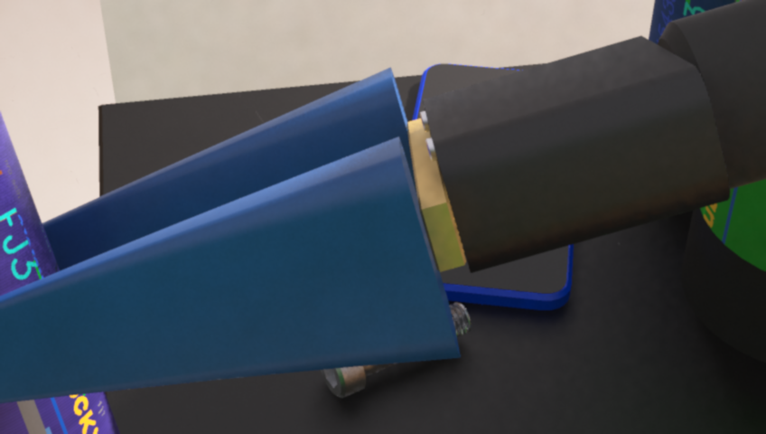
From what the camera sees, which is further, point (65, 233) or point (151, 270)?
point (65, 233)

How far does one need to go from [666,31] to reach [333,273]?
10.3cm

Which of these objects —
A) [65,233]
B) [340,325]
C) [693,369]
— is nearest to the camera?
[340,325]

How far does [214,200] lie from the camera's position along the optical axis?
33.9 centimetres

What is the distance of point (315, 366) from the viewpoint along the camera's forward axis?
25.5cm

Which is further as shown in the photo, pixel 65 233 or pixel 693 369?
pixel 693 369

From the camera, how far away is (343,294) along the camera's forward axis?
24.7 cm

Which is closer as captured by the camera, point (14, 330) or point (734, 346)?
point (14, 330)

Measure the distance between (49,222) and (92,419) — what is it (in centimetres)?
6.0

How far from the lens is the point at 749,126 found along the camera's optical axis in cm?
28.0

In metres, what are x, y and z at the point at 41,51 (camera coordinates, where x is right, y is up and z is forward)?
(-0.534, 0.257, 2.050)

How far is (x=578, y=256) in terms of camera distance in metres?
0.509

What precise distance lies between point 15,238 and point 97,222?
47mm

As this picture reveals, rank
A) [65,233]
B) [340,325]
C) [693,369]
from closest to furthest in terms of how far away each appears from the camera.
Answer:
[340,325] → [65,233] → [693,369]

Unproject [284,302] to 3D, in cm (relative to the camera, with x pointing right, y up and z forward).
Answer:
(-1.9, -1.6, 25.1)

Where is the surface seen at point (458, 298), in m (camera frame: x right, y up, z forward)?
(0.028, -0.030, 0.487)

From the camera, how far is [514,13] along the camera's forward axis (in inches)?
35.42

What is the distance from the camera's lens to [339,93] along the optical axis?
34.6 centimetres

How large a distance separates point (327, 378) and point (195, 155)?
5.30 inches

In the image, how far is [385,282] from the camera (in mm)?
244

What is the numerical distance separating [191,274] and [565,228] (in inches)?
3.03

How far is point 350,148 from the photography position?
13.24 inches

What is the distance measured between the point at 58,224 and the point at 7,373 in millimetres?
79
